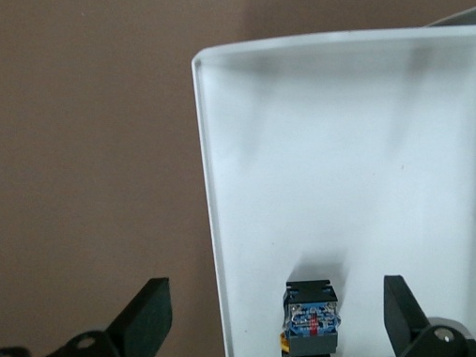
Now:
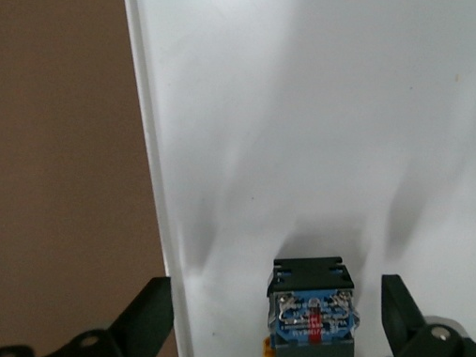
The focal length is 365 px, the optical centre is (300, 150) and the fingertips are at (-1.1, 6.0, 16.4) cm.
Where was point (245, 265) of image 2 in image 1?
[267, 286]
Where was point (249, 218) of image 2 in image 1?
[271, 256]
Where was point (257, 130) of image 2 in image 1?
[277, 201]
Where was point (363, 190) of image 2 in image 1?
[344, 237]
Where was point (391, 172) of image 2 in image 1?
[361, 225]
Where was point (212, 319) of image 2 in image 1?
[245, 322]
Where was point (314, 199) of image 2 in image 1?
[313, 243]
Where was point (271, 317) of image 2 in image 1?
[287, 319]
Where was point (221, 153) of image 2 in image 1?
[254, 216]
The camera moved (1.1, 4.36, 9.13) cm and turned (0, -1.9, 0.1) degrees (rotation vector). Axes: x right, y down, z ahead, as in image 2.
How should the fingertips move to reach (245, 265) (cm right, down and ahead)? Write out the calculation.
In image 1: (267, 286)
Lens distortion: small
Corrected for the turn = (267, 286) rotated by (0, 1.9, -0.1) degrees = (279, 286)
Disparity in x = 279 − 245 = 34 px
Pixels from centre = 279 − 300 = -21 px
Depth = (focal length × move right − pixels from centre × move ahead) ÷ disparity = (365 × 1.1 − (-21) × 9.13) ÷ 34 = (401.5 − (-191.73)) ÷ 34 = 593.23 ÷ 34 = 17.4 cm
Right of the camera = (x − centre x) × depth ÷ focal length = (245 − 300) × 17.4 ÷ 365 = -2.6 cm
Down from the camera = (y − centre y) × depth ÷ focal length = (265 − 150) × 17.4 ÷ 365 = 5.5 cm
From the fingertips = (right, down, depth) − fingertips = (-2.6, 5.5, 17.4) − (-1.1, 6.0, 16.4) = (-1.5, -0.5, 1.0) cm
Is that point where the fingertips would close? maybe
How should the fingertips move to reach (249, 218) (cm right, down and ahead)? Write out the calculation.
In image 1: (271, 256)
Lens distortion: small
Corrected for the turn = (271, 256) rotated by (0, 1.9, -0.1) degrees = (283, 256)
Disparity in y = 256 − 218 = 38 px
Pixels from centre = 256 − 150 = 106 px
Depth = (focal length × move down − pixels from centre × move ahead) ÷ disparity = (365 × 4.36 − 106 × 9.13) ÷ 38 = (1591.4 − 967.78) ÷ 38 = 623.62 ÷ 38 = 16.4 cm
Right of the camera = (x − centre x) × depth ÷ focal length = (249 − 300) × 16.4 ÷ 365 = -2.3 cm
Down from the camera = (y − centre y) × depth ÷ focal length = (218 − 150) × 16.4 ÷ 365 = 3.1 cm
From the fingertips = (right, down, depth) − fingertips = (-2.3, 3.1, 16.4) − (-1.1, 6.0, 16.4) = (-1.2, -2.9, 0.0) cm
Is that point where the fingertips would close? no
